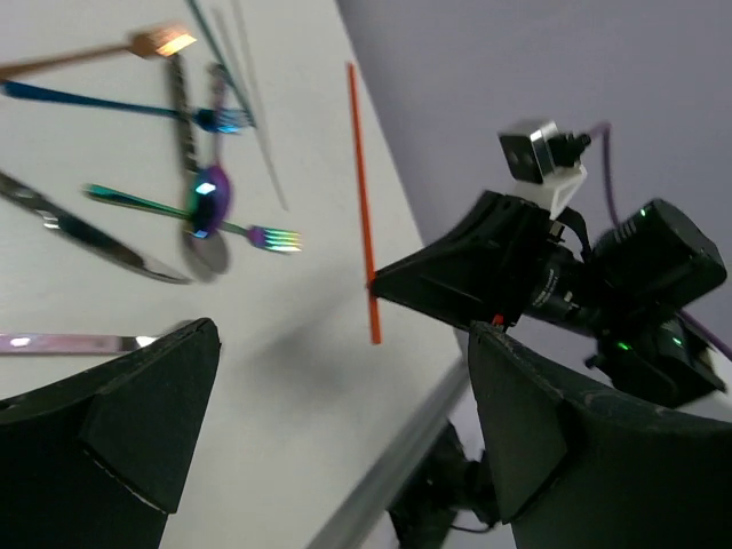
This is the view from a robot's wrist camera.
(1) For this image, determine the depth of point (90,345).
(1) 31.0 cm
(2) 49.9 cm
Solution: 1
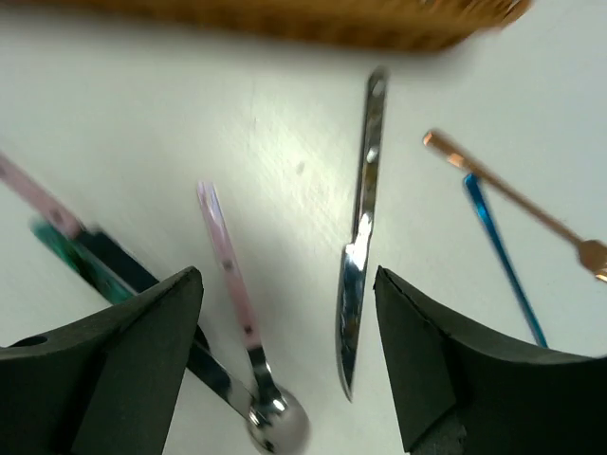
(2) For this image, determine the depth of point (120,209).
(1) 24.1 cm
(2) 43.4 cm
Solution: 1
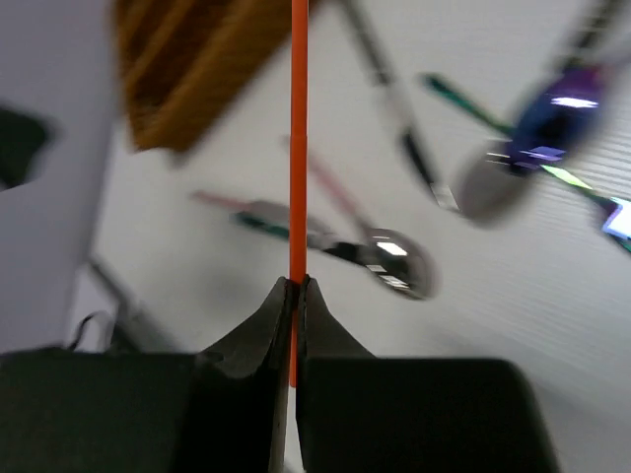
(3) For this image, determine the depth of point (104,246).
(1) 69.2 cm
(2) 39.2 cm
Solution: 1
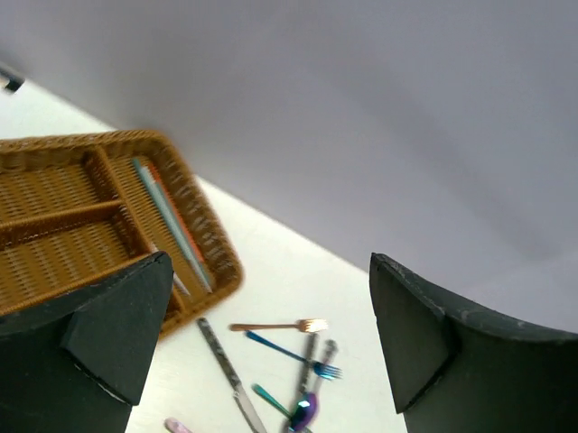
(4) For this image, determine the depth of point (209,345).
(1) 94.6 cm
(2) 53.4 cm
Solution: 2
